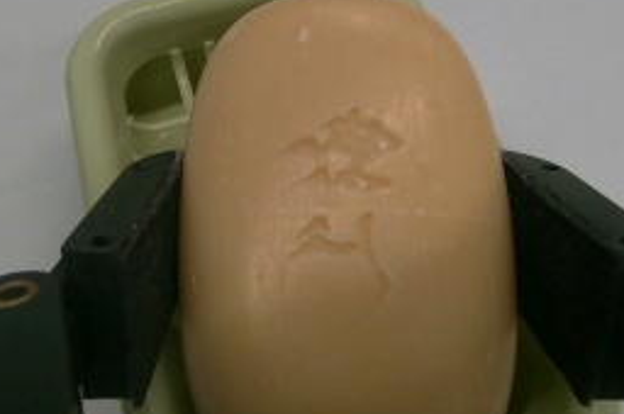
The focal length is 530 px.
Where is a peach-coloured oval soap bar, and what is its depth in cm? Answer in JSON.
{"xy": [349, 295], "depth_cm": 7.0}
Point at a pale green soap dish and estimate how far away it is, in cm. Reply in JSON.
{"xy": [145, 45], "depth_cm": 12.9}
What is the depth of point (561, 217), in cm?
7.5
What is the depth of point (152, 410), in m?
0.079
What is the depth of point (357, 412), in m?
0.069
